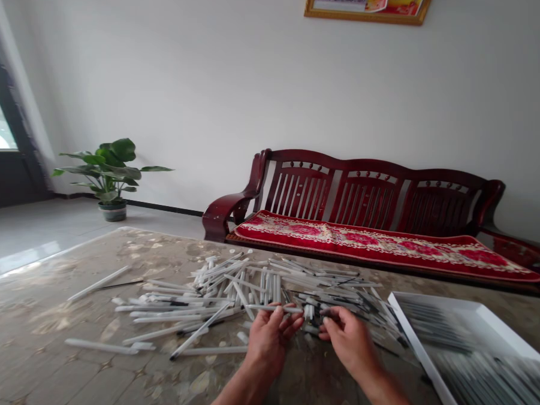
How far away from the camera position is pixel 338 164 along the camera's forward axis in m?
1.320

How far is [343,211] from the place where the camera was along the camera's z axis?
4.361 feet

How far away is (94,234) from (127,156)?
879 millimetres

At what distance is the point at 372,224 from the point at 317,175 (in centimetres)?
63.7

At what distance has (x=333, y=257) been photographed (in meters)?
0.869

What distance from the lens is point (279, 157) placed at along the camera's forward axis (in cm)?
140.9

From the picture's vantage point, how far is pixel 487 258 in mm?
948

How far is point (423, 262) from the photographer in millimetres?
855

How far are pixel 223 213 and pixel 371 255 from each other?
2.588 feet

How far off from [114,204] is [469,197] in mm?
2738

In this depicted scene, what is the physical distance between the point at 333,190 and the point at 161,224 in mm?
1559

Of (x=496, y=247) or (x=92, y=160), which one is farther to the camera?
(x=92, y=160)

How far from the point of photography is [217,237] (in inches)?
40.95

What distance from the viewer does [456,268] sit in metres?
0.824

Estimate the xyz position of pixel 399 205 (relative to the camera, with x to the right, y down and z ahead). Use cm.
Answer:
(95.6, 3.1, 127.0)

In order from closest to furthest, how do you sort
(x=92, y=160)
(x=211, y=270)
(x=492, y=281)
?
(x=211, y=270), (x=492, y=281), (x=92, y=160)

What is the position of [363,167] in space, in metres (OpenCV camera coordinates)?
(0.687, -0.343, 1.289)

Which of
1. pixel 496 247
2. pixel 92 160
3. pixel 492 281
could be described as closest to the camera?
pixel 492 281

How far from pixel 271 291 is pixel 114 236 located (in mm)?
600

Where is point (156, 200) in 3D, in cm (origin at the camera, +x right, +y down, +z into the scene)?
(-92.9, -2.8, 174.6)

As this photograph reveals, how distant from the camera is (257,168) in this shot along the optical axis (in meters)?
1.375

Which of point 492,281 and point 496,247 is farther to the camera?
point 496,247

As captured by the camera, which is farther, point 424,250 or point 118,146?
point 118,146
